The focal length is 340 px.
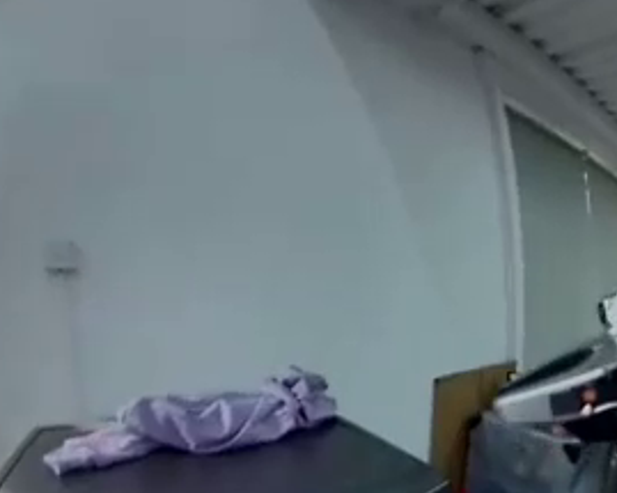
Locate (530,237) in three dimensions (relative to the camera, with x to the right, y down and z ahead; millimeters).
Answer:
(1373, -106, 2038)

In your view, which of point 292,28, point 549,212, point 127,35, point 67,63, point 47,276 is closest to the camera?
point 47,276

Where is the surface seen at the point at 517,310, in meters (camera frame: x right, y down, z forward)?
(1.048, 0.276, 1.615)

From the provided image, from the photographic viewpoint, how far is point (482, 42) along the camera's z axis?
1.816m

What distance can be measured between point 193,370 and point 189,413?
18.44 inches

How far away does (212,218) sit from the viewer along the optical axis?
100.2 centimetres

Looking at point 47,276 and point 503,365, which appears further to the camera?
point 503,365

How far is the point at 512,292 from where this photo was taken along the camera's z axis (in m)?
1.633

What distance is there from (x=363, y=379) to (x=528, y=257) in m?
1.472

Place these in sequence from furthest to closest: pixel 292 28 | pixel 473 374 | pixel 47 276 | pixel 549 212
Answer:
1. pixel 549 212
2. pixel 473 374
3. pixel 292 28
4. pixel 47 276

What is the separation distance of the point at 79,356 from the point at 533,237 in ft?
7.950

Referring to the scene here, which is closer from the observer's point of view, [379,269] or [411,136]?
[379,269]

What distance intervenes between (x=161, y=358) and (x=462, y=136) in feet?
5.260

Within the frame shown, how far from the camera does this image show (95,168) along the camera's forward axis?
87.1cm

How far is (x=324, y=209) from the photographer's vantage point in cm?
118.4

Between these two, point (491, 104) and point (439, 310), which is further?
point (491, 104)

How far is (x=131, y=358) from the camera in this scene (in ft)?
2.711

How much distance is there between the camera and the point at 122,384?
0.801m

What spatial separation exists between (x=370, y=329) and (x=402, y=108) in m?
0.913

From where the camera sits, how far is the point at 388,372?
1.219 metres

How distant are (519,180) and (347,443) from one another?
7.046ft

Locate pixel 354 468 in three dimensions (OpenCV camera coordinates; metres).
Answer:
(0.069, 0.287, 0.393)

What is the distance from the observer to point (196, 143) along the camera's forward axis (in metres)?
1.016
